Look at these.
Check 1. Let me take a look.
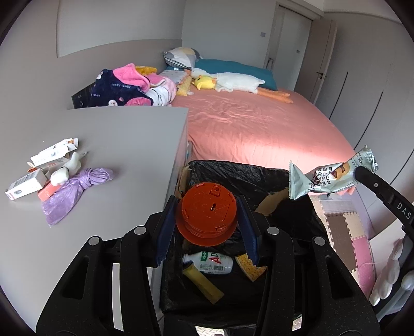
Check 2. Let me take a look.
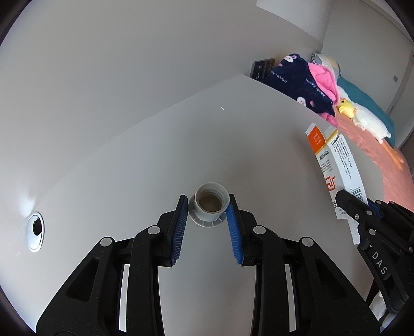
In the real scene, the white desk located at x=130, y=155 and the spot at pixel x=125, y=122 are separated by 6.1 cm, point to point.
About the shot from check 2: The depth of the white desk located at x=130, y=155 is 20.7 cm.
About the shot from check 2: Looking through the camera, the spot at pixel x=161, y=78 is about 22.5 cm away.
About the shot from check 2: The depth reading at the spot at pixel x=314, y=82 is 38.6 cm.
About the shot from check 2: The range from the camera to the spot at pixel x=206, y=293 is 11.8 cm.
